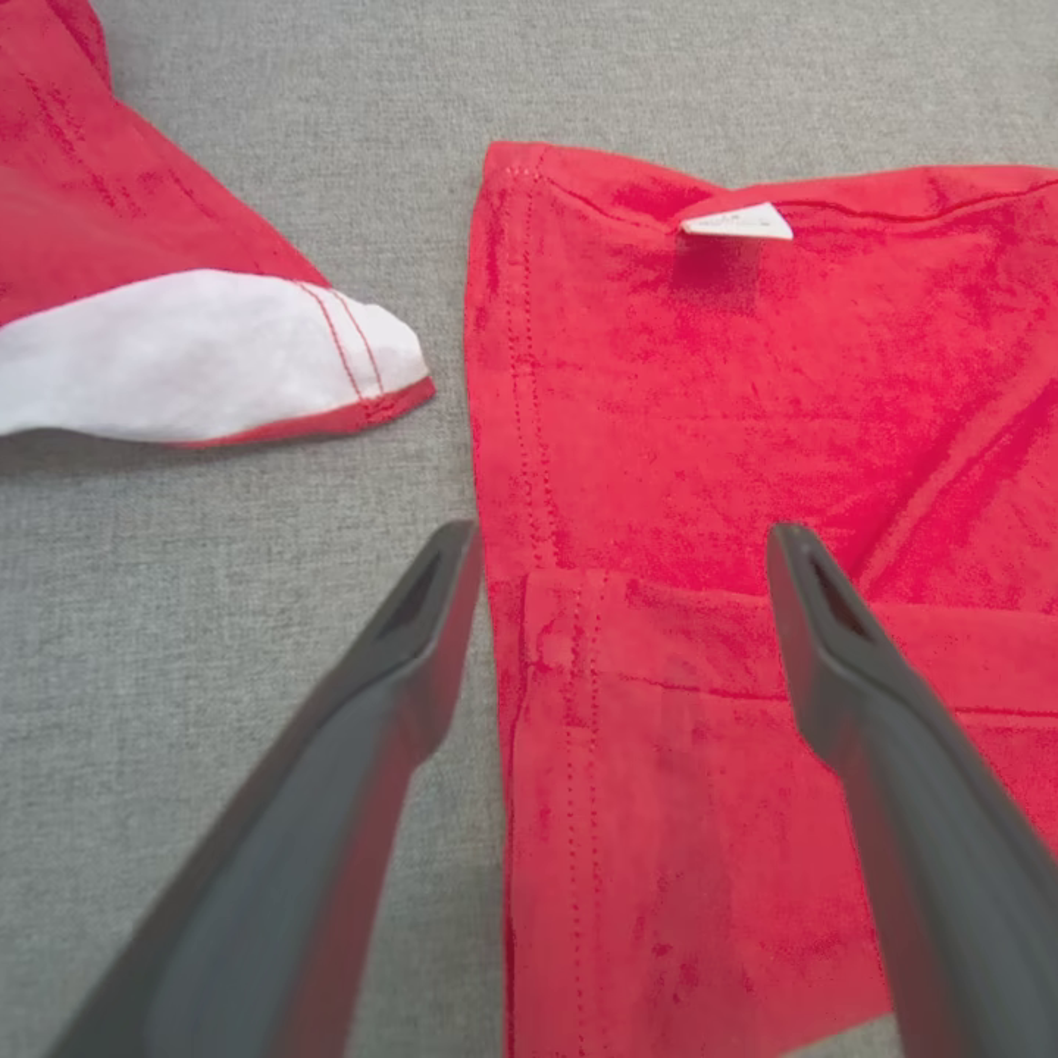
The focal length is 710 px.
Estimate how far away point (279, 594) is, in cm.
16.3
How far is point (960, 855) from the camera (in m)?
0.061
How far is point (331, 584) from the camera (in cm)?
16.5
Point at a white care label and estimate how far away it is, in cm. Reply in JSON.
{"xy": [756, 222], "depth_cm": 19.1}
